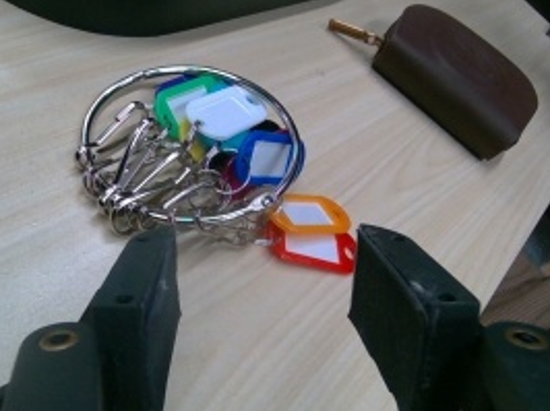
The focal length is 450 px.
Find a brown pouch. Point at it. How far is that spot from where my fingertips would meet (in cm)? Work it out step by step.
Where the fingertips would meet: pixel (264, 259), depth ≈ 11.2 cm
Brown pouch: pixel (437, 62), depth ≈ 26.7 cm
Forward = object depth - fingertip depth = 26.7 - 11.2 = 15.5 cm
Right of the fingertips ≈ 11.9 cm
Down from the fingertips ≈ -10.8 cm
Straight-line distance = sqrt(forward^2 + right^2 + down^2) = sqrt(15.5^2 + 11.9^2 + (-10.8)^2) = 22.3 cm
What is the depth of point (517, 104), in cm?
28.1
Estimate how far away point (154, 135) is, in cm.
17.7
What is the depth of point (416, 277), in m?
0.078
